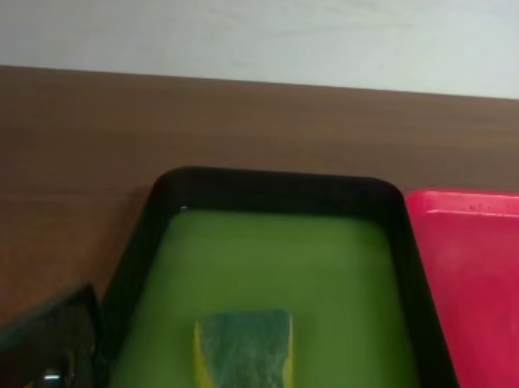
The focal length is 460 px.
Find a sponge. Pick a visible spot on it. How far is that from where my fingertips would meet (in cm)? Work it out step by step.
Where the fingertips would meet: at (324, 304), depth ~ 9.5 cm
Sponge: at (241, 339), depth ~ 24.9 cm
Forward = object depth - fingertip depth = 24.9 - 9.5 = 15.4 cm
Right of the fingertips ~ -4.7 cm
Down from the fingertips ~ 7.4 cm
Total distance = sqrt(forward**2 + right**2 + down**2) = sqrt(15.4**2 + (-4.7)**2 + 7.4**2) = 17.7 cm
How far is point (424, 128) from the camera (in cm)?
55.8
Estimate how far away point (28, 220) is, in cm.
34.9
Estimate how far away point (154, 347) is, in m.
0.263
